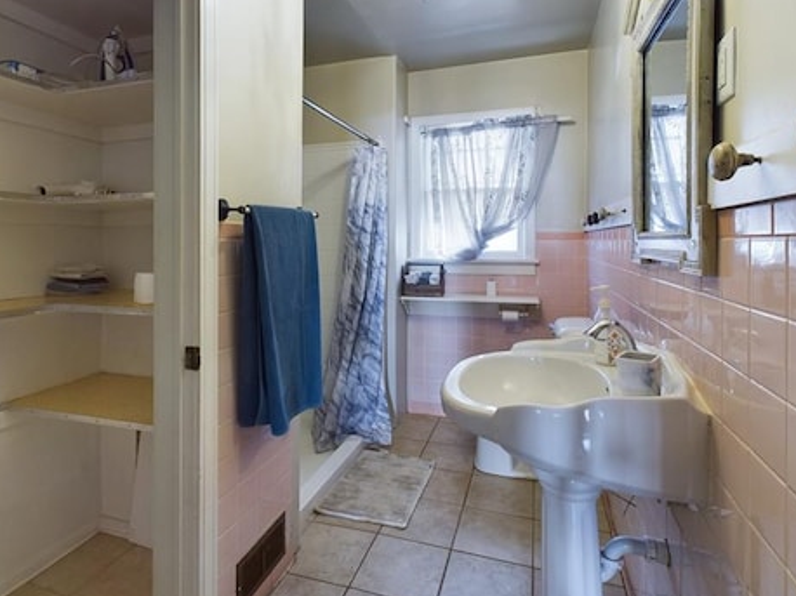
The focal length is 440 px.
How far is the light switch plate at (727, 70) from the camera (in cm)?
78.2
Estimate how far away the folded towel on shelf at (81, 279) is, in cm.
172.7
